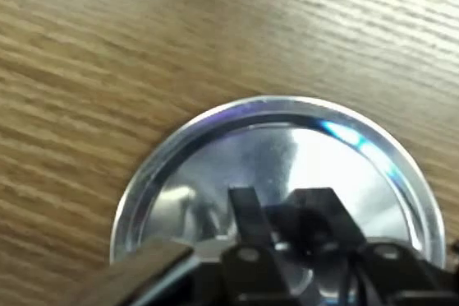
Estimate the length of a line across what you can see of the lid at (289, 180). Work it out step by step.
Real size ≈ 8.6 cm
Opposite edges: (132, 178), (426, 182)
Apparent size = √((426 - 132)² + (182 - 178)²) = 294 px
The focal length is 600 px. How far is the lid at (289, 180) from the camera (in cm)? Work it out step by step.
Depth = focal length × real size / apparent size = 600 × 8.6 / 294 = 17.6 cm
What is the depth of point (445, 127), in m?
0.18
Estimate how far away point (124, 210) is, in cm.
17.6
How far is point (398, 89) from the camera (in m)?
0.18
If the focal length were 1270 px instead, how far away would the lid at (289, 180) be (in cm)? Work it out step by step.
Depth = focal length × real size / apparent size = 1270 × 8.6 / 294 = 37.1 cm
